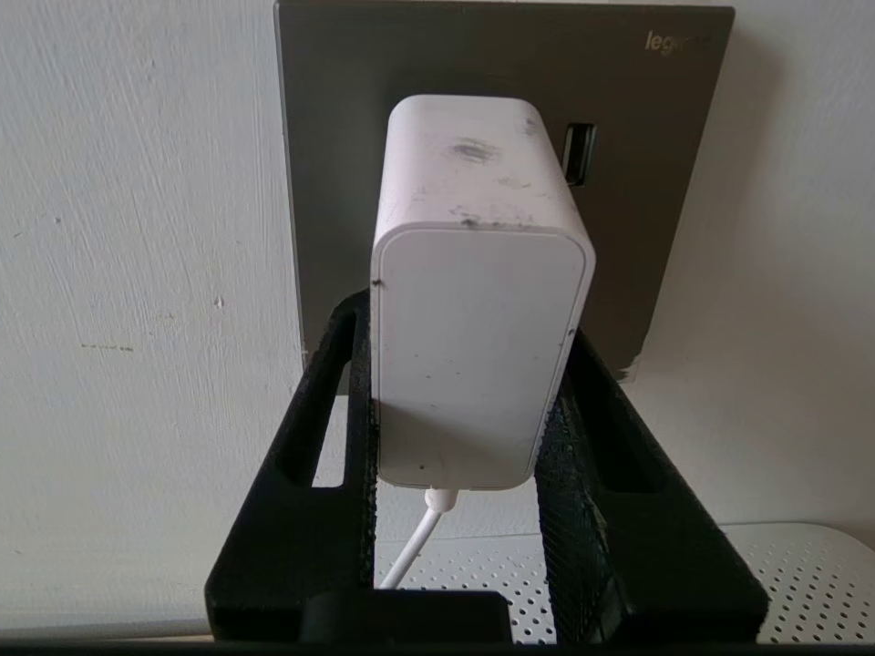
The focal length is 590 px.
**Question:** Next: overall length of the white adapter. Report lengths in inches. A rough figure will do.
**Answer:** 3

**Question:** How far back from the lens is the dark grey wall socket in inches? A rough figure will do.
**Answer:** 5

